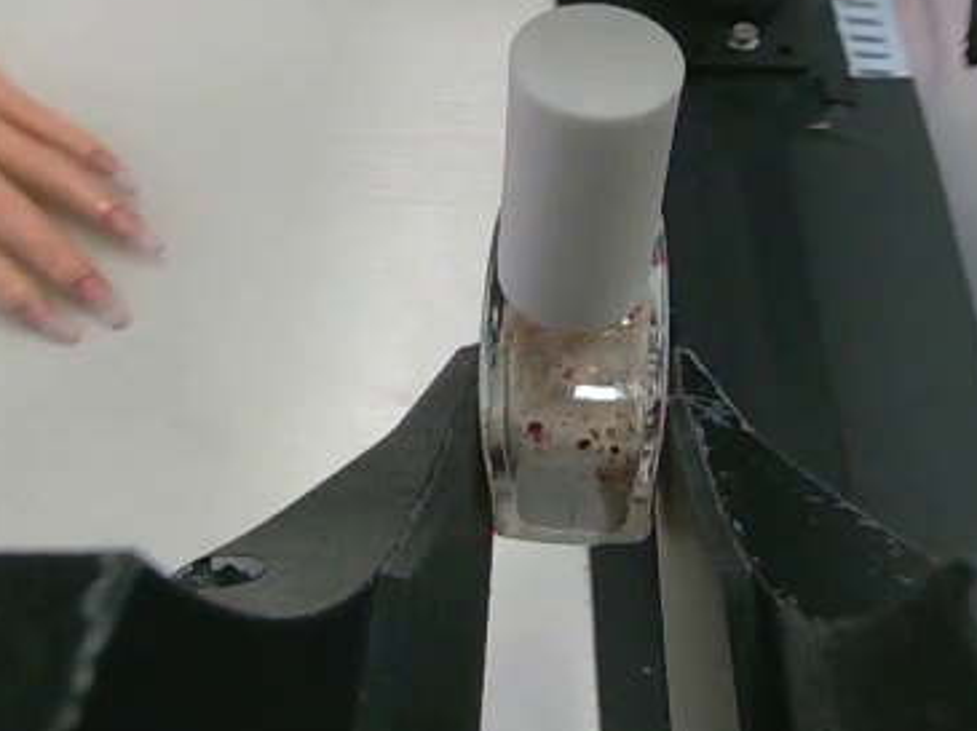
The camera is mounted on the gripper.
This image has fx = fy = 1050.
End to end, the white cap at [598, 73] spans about 0.034 metres.
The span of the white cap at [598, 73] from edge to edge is 0.015 metres.
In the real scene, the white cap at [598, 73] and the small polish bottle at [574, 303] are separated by 0.026 metres, point to point.
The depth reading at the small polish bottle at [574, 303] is 0.109 metres.
